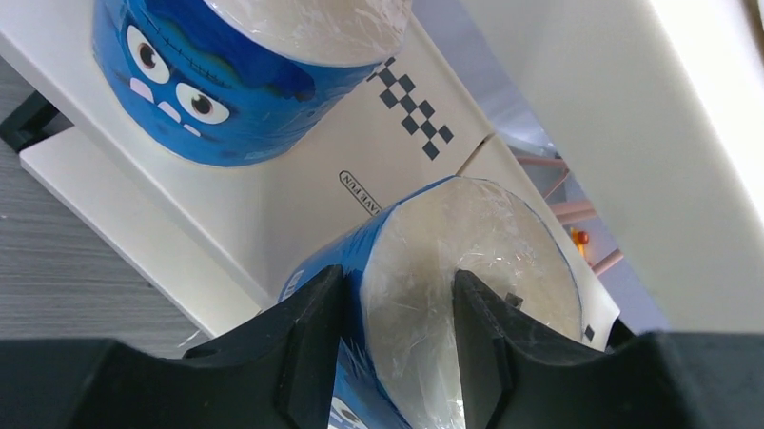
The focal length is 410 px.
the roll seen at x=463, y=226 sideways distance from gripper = Right 1 inch
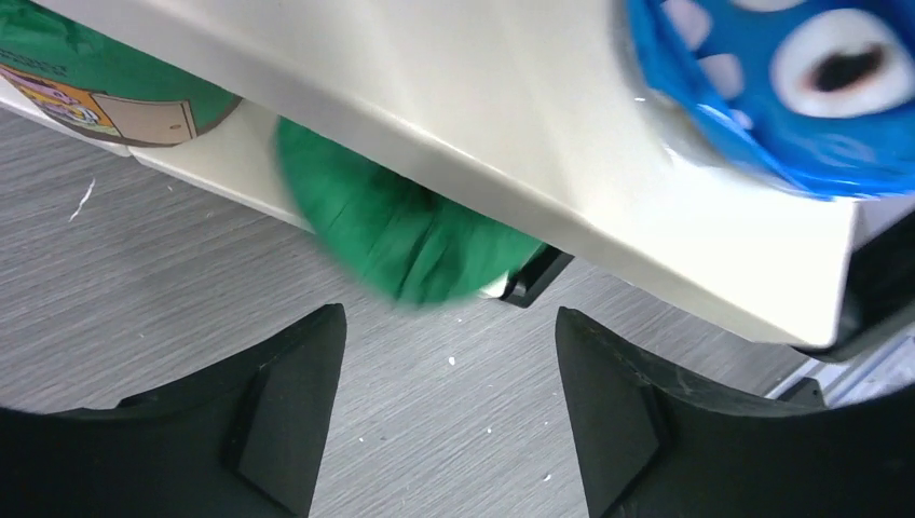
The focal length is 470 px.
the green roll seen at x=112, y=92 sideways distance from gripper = Left 5 inches
